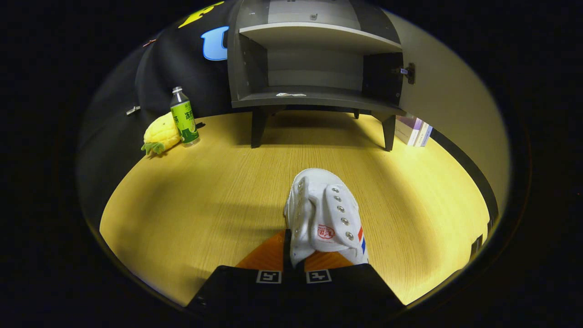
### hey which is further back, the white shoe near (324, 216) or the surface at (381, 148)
The surface at (381, 148).

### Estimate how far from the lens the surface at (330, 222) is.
Around 11.2 centimeters.

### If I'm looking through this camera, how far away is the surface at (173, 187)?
Around 21.8 centimeters.

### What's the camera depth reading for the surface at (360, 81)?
Around 39.7 centimeters.

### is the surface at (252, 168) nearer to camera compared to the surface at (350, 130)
Yes.

